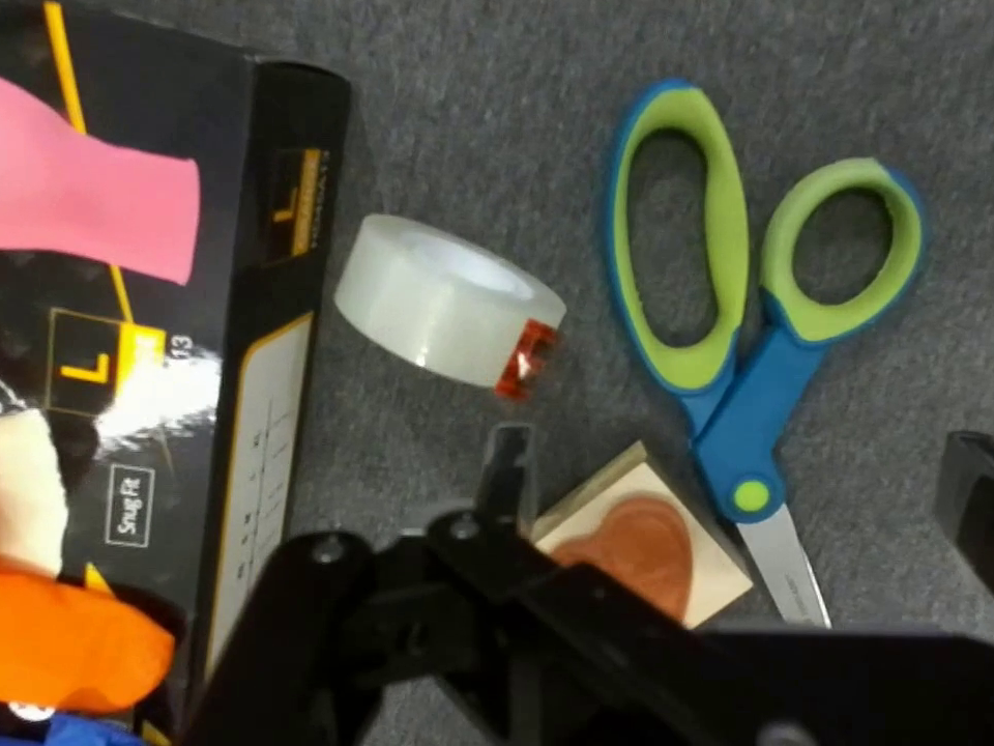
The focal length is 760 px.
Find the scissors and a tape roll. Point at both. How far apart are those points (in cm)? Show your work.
Scissors: pixel (739, 395), depth ~ 21.1 cm
Tape roll: pixel (435, 298), depth ~ 16.8 cm
Gap in the image plane ~ 7.8 cm
Depth gap = 21.1 - 16.8 = 4.3 cm
Total distance = sqrt(gap in the image plane**2 + depth gap**2) = sqrt(7.8**2 + 4.3**2) = 8.9 cm
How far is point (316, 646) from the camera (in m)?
0.089
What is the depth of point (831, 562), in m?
0.237
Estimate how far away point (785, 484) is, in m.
0.230
